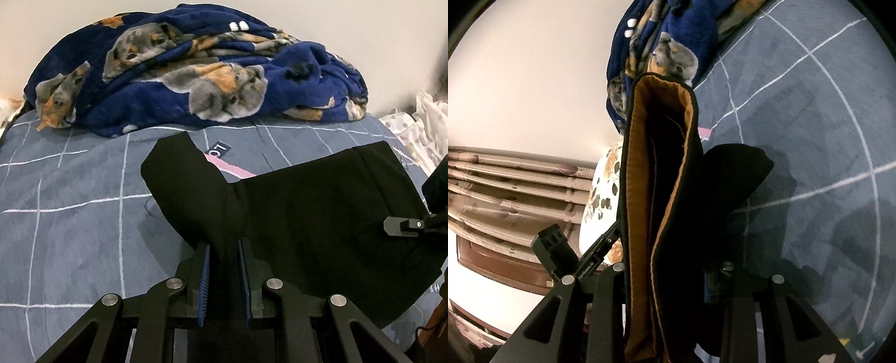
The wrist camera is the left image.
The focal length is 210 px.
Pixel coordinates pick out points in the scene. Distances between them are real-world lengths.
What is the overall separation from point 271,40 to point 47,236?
0.516m

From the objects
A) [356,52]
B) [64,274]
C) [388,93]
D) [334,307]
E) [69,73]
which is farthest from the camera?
[388,93]

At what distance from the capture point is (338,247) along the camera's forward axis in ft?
0.535

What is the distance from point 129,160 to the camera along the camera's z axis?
272 mm

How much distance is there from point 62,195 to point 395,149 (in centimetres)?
80.3

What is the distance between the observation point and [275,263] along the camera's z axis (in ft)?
0.508

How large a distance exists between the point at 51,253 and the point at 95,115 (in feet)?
0.700

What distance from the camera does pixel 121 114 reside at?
28.2 cm

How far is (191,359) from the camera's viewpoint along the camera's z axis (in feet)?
0.348

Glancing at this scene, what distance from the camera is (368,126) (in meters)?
0.533

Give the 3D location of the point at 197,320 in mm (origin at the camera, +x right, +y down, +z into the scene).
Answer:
(-9, 51, 65)

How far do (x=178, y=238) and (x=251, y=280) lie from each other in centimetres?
15.1

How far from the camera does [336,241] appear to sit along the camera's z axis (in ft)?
0.547

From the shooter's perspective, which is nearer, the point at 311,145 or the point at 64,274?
the point at 64,274

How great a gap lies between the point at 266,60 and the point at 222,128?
0.568 ft

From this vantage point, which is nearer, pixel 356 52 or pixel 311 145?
pixel 311 145

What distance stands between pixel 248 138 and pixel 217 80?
0.112m

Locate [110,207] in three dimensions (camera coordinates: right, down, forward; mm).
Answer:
(-134, 30, 223)

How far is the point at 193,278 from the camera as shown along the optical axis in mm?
85

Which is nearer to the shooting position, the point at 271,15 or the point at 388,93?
the point at 271,15

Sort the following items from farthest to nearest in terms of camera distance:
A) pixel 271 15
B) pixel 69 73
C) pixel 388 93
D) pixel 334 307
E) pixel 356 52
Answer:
pixel 388 93 → pixel 356 52 → pixel 271 15 → pixel 69 73 → pixel 334 307

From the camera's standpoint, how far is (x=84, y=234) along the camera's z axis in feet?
0.632

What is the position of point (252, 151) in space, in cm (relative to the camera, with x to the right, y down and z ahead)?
(4.6, -4.8, 33.3)
